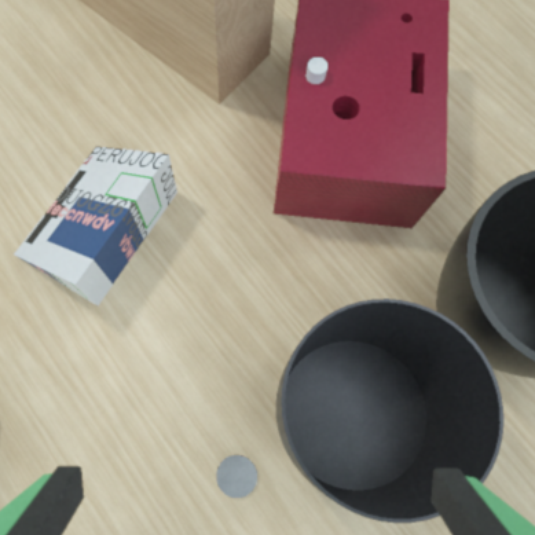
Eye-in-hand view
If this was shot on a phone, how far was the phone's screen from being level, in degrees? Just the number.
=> 20
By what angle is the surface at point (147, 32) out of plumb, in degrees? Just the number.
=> 0
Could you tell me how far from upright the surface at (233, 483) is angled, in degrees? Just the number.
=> 90
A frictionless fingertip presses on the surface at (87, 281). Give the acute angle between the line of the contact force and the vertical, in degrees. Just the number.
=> 89
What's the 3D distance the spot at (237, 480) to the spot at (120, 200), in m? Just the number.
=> 0.152
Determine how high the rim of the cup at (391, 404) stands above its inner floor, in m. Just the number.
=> 0.063
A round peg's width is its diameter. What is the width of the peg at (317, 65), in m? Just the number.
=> 0.010
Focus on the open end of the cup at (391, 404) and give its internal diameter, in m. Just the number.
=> 0.081
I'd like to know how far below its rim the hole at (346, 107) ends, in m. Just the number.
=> 0.013
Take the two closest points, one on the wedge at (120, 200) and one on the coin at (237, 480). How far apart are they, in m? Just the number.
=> 0.106
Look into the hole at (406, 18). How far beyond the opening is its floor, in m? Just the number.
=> 0.005
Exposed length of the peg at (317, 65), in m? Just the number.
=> 0.007
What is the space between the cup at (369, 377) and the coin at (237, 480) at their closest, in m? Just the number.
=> 0.018
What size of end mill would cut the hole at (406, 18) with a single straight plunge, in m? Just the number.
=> 0.006
